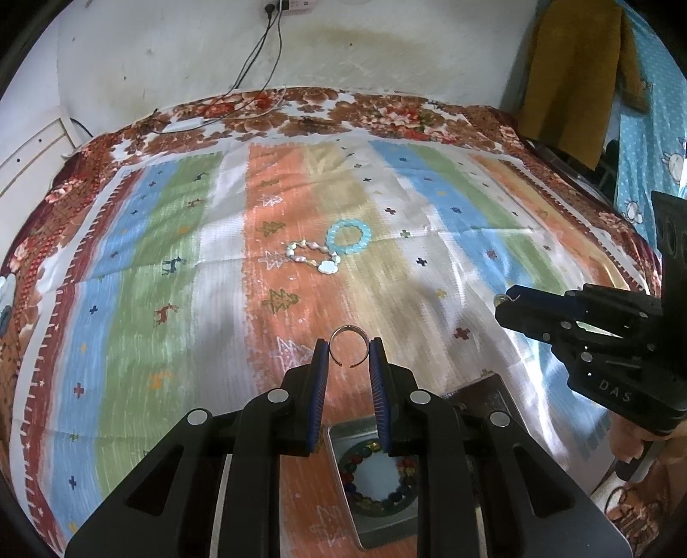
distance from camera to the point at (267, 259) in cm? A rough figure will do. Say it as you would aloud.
thirty-two centimetres
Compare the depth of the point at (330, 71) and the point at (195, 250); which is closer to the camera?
the point at (195, 250)
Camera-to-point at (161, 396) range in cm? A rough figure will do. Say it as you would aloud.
nineteen centimetres
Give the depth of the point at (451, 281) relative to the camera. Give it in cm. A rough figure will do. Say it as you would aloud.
thirty-three centimetres
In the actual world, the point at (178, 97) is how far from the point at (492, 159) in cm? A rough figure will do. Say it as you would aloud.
one hundred sixteen centimetres
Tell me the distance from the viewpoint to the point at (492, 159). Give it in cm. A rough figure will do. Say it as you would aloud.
seventy-five centimetres
